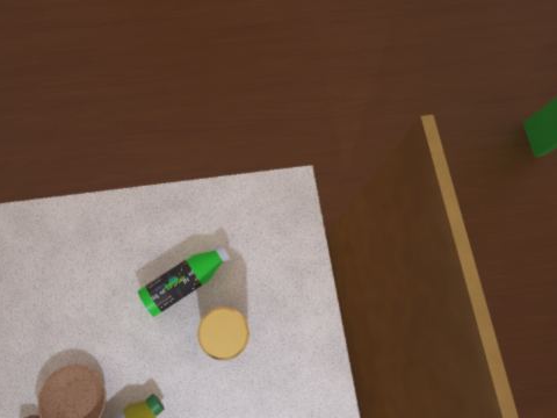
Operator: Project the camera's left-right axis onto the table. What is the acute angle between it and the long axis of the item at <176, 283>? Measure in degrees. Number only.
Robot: 35
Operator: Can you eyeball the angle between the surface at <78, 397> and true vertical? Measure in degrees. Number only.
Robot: 90
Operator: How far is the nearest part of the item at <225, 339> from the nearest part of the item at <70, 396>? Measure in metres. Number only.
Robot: 0.16
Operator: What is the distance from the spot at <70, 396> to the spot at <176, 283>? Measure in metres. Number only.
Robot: 0.25
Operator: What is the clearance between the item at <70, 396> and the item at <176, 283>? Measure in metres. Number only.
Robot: 0.12
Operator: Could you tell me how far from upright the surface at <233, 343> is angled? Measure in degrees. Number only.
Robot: 90
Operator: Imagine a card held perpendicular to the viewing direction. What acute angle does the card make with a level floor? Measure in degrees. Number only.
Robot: 17
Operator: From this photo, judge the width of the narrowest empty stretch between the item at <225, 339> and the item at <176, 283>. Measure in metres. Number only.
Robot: 0.05
